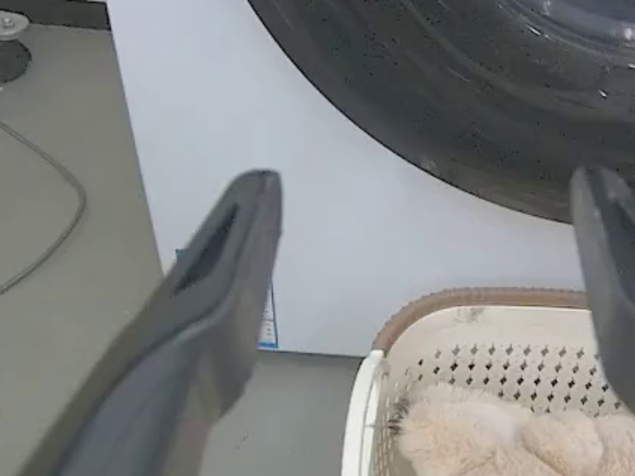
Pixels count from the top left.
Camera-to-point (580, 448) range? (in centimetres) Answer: About 44.2 cm from the camera.
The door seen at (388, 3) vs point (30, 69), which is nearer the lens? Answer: The door seen at (388, 3).
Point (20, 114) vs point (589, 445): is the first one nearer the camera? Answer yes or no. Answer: no
